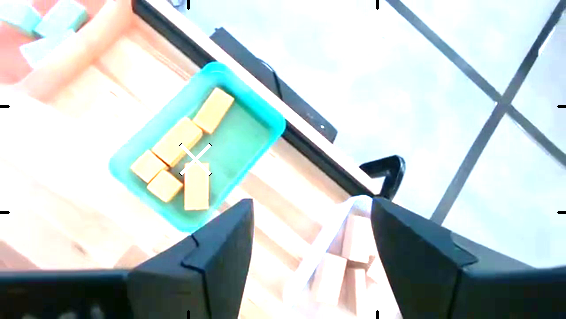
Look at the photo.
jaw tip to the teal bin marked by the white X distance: 32.5cm
